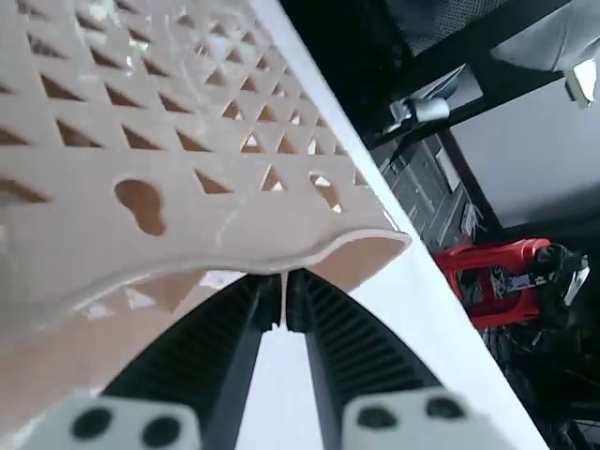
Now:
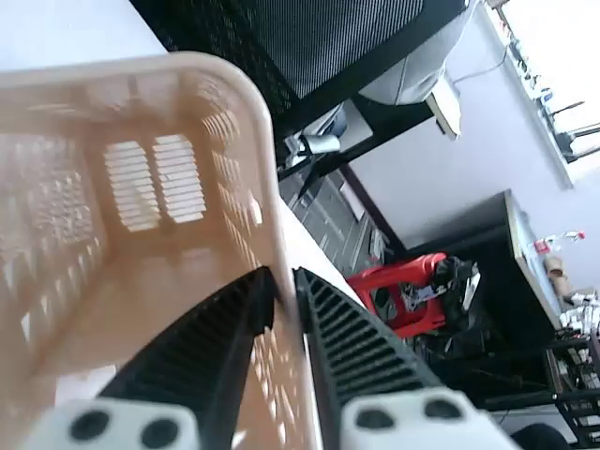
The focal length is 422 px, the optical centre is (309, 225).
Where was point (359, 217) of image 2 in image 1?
[453, 188]
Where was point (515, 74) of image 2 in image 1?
out of view
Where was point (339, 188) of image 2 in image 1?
[435, 155]
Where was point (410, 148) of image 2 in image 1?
[525, 116]
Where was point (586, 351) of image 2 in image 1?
out of view
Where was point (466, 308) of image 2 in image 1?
[567, 304]
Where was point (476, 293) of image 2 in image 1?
[582, 289]
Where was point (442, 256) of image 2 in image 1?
[547, 242]
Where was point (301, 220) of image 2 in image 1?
[391, 186]
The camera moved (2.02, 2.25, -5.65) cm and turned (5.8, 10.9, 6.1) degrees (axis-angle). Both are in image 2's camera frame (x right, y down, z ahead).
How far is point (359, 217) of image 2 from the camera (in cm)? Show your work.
Match in image 1: (453, 188)
Lens distortion: small
With the camera's turn undone = (453, 188) rotated by (-5.8, -10.9, -6.1) degrees = (365, 221)
Disparity in x = 365 - 359 = 6 px, too small to triangulate
Estimated depth ≈ 194.1 cm
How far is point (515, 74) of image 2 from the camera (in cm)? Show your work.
Match in image 1: out of view, so can't triangulate
Estimated depth ≈ 153.4 cm
